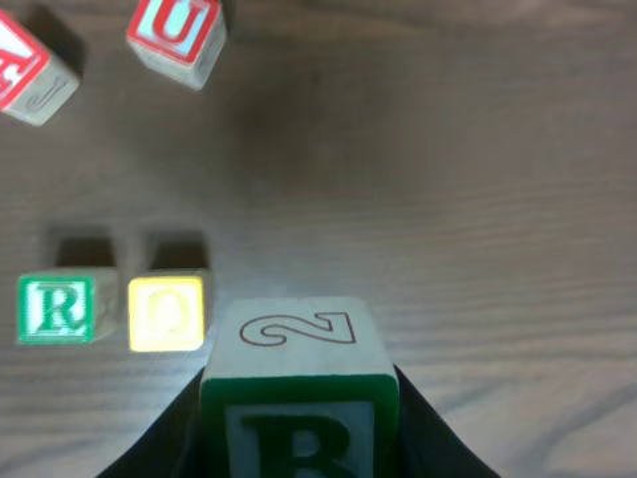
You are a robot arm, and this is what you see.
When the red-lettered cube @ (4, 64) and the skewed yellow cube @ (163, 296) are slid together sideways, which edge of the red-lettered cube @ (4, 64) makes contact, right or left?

right

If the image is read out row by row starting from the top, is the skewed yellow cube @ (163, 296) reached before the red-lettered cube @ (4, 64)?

no

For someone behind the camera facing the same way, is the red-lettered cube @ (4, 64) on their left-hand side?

yes

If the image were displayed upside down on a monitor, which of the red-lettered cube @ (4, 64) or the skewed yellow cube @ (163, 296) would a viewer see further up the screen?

the skewed yellow cube

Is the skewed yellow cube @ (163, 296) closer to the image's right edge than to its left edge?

no

